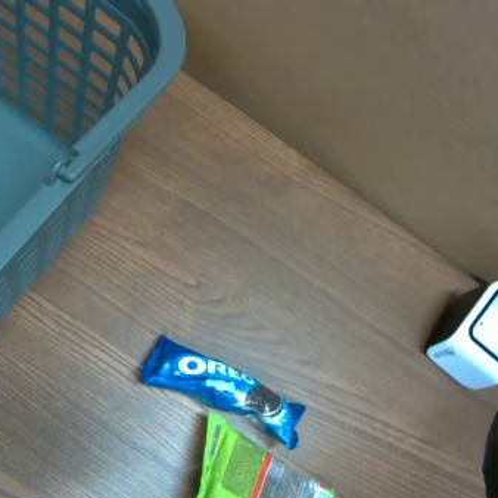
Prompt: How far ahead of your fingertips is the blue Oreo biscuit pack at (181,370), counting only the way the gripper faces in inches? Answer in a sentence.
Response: In the pointing direction, the distance still to close between the jaws and the blue Oreo biscuit pack is 13.6 in.

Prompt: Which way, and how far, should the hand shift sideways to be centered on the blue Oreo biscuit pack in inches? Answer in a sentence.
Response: The lateral move that lines the hand up with the blue Oreo biscuit pack is 2.0 in to the left.

